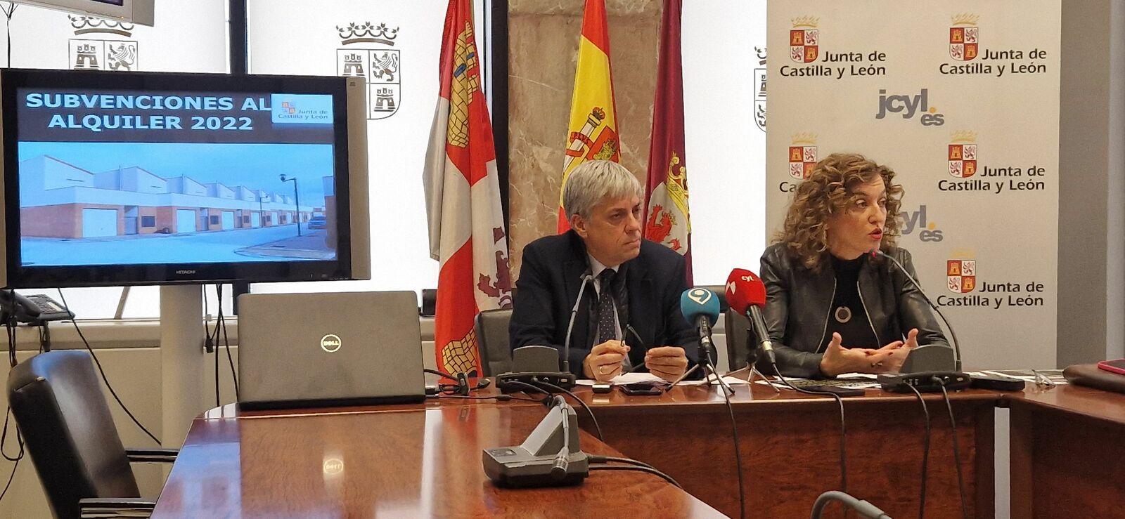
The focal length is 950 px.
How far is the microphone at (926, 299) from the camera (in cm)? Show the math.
Edge pixels: (880, 250), (961, 370)
Real size across the view ≈ 37.8 cm
Apparent size = √((961 − 880)² + (370 − 250)²) = 145 px
Distance = focal length × real size / apparent size = 950 × 37.8 / 145 = 247.7 cm
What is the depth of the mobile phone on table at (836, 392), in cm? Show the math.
Edge pixels: (800, 387), (864, 394)
Real size across the view ≈ 14.7 cm
Apparent size = √((864 − 800)² + (394 − 387)²) = 64 px
Distance = focal length × real size / apparent size = 950 × 14.7 / 64 = 218.2 cm
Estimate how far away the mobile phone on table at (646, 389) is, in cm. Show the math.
Edge pixels: (619, 387), (667, 387)
Real size across the view ≈ 10.4 cm
Apparent size = 667 − 619 = 48 px
Distance = focal length × real size / apparent size = 950 × 10.4 / 48 = 205.8 cm
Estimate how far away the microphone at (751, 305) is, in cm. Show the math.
Edge pixels: (735, 268), (776, 372)
Real size across the view ≈ 23.9 cm
Apparent size = √((776 − 735)² + (372 − 268)²) = 112 px
Distance = focal length × real size / apparent size = 950 × 23.9 / 112 = 202.7 cm
